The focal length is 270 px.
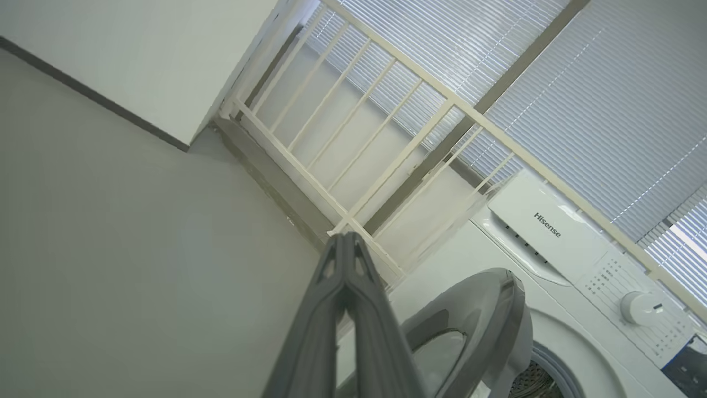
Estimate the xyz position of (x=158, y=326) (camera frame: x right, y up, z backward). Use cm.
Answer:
(-49.4, -34.4, -66.4)

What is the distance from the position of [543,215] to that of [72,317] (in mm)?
978

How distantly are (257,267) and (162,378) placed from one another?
1.631ft

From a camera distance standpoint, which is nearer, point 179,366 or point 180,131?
point 179,366

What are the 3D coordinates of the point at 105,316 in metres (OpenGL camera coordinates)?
(-0.586, -0.297, -0.608)

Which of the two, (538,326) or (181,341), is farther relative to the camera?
(181,341)

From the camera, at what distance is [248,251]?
3.569 feet

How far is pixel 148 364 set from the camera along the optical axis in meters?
0.583

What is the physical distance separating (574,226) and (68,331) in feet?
3.288

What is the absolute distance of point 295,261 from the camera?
4.017ft

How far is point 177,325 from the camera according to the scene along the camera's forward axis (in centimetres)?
69.4

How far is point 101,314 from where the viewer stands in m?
0.605

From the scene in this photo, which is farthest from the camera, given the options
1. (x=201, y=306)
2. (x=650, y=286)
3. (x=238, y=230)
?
(x=238, y=230)

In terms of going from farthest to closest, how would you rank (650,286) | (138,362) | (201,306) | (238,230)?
1. (238,230)
2. (201,306)
3. (138,362)
4. (650,286)

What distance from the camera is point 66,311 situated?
56.4cm

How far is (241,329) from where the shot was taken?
0.802 meters

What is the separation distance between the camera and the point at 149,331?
64.2 centimetres

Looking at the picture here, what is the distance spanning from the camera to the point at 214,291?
2.779 feet

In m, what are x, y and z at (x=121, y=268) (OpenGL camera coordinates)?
(-0.641, -0.216, -0.723)

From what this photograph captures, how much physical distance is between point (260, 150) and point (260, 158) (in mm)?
68

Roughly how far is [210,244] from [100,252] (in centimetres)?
32.9

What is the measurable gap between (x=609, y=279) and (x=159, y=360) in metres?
0.909
